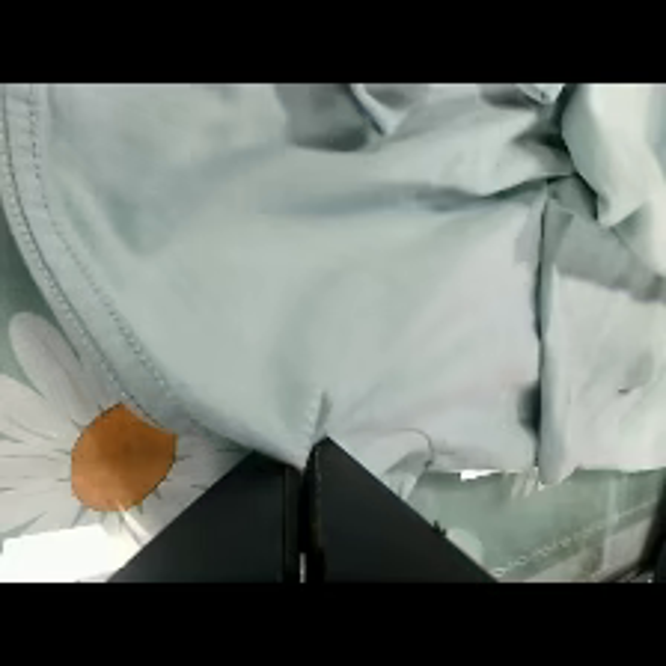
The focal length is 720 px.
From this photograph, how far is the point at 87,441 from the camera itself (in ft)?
0.706

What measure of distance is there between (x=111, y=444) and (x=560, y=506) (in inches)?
14.75

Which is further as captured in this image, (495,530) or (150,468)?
(495,530)

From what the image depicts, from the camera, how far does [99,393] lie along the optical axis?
0.214m

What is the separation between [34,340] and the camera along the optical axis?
0.640ft

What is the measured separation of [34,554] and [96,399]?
50mm

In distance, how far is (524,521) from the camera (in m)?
0.464

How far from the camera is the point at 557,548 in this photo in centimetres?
51.7

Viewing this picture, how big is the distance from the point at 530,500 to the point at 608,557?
0.196 meters

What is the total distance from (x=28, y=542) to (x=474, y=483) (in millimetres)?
258

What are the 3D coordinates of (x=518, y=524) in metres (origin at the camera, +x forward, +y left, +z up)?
(0.458, -0.134, -0.116)

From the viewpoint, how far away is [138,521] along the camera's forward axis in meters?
0.237

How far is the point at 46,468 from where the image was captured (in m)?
0.208

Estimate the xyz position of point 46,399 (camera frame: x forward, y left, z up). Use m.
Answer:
(0.202, 0.075, -0.016)

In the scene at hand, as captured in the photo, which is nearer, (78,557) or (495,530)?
(78,557)

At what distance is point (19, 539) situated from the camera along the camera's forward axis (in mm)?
208

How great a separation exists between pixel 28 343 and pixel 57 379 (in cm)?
1.4

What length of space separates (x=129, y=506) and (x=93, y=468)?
0.021 m

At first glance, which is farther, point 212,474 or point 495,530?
point 495,530

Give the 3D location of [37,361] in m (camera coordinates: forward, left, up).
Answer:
(0.197, 0.075, -0.005)

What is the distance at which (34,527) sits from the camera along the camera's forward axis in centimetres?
21.0
